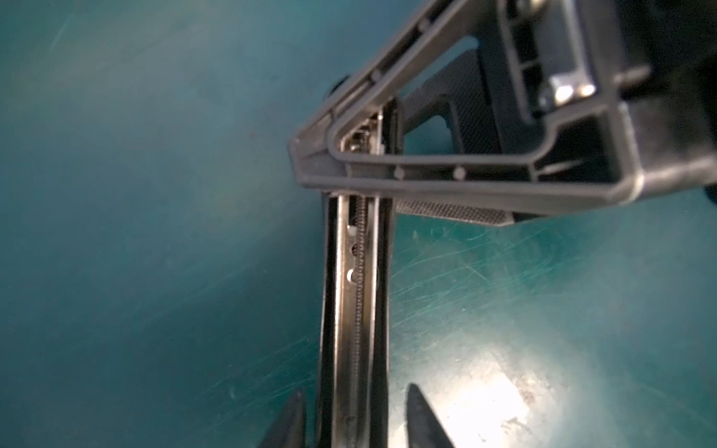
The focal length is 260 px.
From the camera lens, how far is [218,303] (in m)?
0.125

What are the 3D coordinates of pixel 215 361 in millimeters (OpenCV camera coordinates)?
(-67, 60, 119)

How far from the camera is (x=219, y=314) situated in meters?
0.124

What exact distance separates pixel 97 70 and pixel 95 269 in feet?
0.327

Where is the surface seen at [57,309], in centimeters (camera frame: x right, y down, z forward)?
(-14.0, 3.7, 11.9)

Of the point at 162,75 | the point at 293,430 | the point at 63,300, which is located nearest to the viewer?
the point at 293,430

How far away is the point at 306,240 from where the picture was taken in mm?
134

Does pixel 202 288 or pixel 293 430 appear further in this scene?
pixel 202 288

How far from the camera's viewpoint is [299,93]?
15.0cm

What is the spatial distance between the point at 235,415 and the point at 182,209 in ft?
0.315

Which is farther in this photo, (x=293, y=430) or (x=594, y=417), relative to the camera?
(x=594, y=417)

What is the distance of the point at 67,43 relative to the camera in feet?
0.476

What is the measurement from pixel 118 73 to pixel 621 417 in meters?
0.310

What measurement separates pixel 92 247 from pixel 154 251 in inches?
1.13

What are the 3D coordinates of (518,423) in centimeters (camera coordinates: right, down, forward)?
(7.9, 9.1, 12.5)

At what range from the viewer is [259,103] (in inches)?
5.79

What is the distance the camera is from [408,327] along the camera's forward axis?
0.130 metres

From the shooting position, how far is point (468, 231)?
14.3 centimetres

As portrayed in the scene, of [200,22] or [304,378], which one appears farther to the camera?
[200,22]

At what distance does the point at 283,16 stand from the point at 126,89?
0.306ft

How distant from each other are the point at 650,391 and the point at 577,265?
6.8 centimetres

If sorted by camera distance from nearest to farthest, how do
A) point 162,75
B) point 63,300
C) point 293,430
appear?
point 293,430
point 63,300
point 162,75

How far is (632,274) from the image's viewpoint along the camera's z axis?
0.146 m
